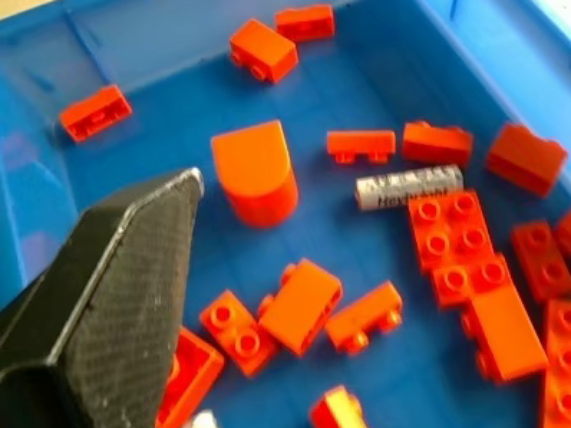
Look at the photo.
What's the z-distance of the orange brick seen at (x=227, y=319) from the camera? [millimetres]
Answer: 215
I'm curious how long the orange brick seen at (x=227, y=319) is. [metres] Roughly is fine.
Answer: 0.03
